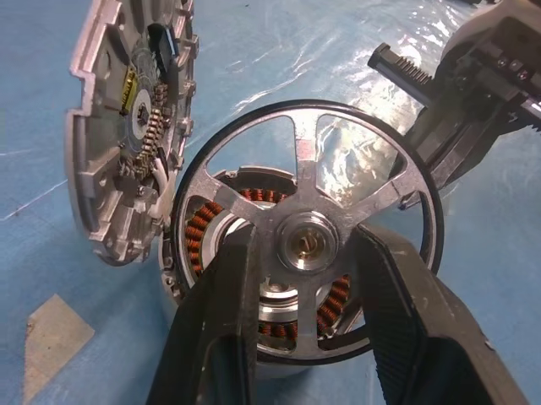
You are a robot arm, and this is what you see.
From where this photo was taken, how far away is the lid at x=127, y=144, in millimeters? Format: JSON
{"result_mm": 89}
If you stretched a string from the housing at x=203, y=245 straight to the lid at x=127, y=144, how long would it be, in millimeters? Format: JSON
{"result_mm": 48}
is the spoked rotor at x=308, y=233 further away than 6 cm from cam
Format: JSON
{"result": true}
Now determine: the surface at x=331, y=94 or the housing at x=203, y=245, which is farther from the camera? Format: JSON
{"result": "surface at x=331, y=94"}
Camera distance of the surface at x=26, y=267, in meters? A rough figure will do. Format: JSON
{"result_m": 0.14}
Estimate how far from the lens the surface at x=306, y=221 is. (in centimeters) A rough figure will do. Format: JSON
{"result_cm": 9}
